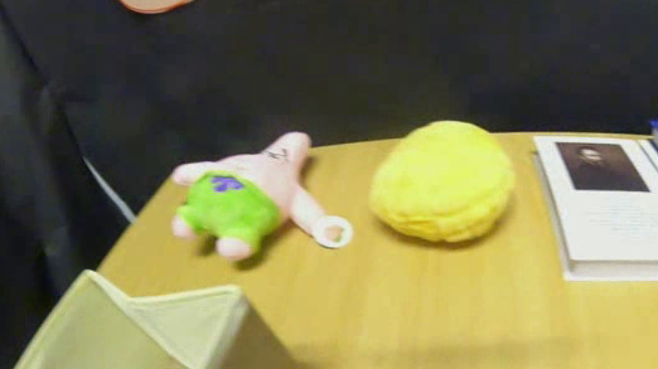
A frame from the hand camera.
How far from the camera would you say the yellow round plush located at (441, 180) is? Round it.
0.41 metres
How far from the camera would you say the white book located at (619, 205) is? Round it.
0.39 metres
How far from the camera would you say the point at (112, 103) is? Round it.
0.90 metres
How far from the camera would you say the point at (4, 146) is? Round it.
0.75 metres
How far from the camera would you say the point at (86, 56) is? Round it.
0.82 metres
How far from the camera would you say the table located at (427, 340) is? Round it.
0.34 metres
